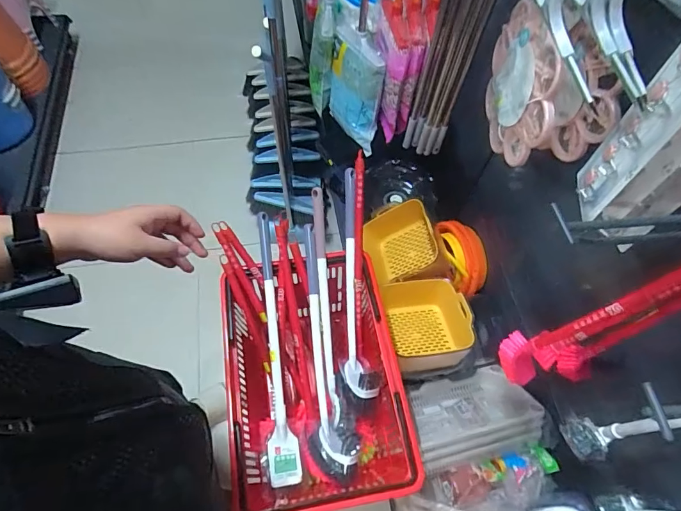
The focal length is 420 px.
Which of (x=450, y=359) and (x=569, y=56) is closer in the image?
(x=569, y=56)

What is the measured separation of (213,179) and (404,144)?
4.198 ft

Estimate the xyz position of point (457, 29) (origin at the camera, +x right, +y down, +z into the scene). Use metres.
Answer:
(0.282, -0.543, 1.003)

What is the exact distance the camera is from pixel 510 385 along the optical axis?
1.128 metres

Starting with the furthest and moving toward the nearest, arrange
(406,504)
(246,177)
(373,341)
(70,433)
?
1. (246,177)
2. (406,504)
3. (373,341)
4. (70,433)

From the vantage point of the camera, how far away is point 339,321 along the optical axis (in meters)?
1.072

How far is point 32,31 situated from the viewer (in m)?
1.617

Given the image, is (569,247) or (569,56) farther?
(569,247)

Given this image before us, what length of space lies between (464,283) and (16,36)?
5.922 ft

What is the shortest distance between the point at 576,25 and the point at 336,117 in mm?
809

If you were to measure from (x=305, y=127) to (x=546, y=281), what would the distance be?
1.075m

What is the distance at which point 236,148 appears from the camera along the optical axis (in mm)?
2032

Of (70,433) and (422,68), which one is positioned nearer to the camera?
(70,433)

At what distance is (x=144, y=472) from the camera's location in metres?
0.323

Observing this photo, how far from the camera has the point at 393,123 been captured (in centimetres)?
129.0

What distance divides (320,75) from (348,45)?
0.491 ft

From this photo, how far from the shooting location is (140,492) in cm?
30.6

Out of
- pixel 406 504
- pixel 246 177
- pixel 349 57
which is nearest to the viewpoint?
pixel 406 504

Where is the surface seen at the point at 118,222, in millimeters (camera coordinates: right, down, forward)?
(-246, -37, 463)

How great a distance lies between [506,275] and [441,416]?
445 millimetres

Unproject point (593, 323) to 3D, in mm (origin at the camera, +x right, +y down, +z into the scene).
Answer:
(401, 107, 662)

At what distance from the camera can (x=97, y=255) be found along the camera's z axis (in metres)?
0.465

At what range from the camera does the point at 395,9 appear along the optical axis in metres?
1.083
